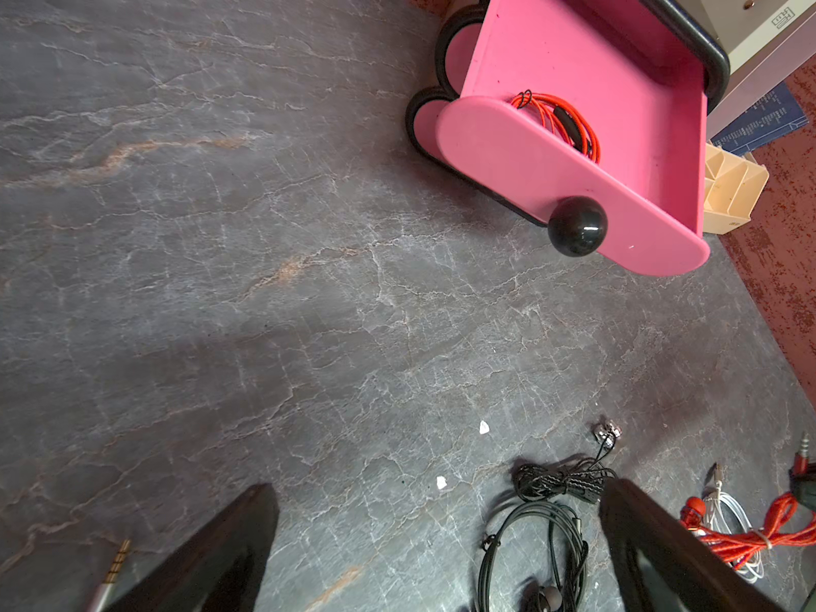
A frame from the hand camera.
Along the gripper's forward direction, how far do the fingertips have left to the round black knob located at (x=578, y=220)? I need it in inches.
Around 5 in
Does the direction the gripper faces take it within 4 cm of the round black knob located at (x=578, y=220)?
Nope
